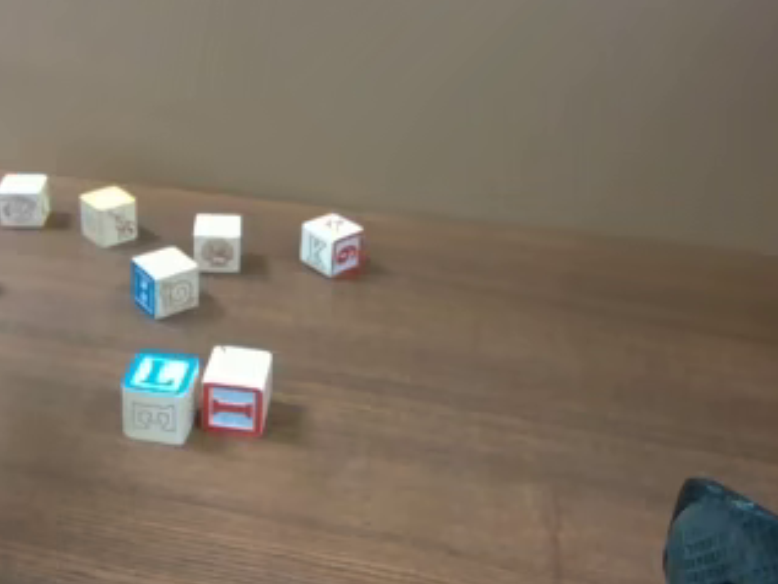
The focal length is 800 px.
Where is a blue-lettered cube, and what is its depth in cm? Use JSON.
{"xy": [163, 266], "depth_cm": 47.3}
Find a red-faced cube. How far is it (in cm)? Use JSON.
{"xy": [234, 398], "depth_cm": 37.8}
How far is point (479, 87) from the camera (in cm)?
57.9
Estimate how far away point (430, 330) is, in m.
0.480
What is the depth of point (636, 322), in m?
0.500
